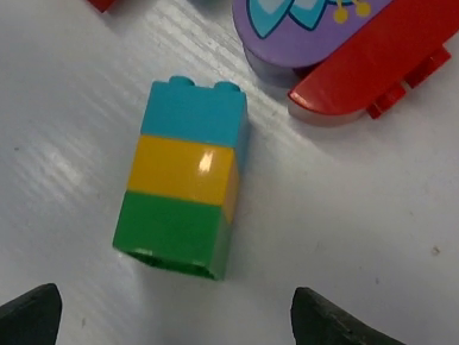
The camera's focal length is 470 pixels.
Query: If an outpainting tool extended the scene outward past the yellow brick at (171, 168), away from the red lego at (398, 49), which border would grow, right or left?
Result: left
Query: To bring the yellow brick at (171, 168) horizontally closer to the red lego at (398, 49), is moving it rightward in the image the wrong way?
Result: no
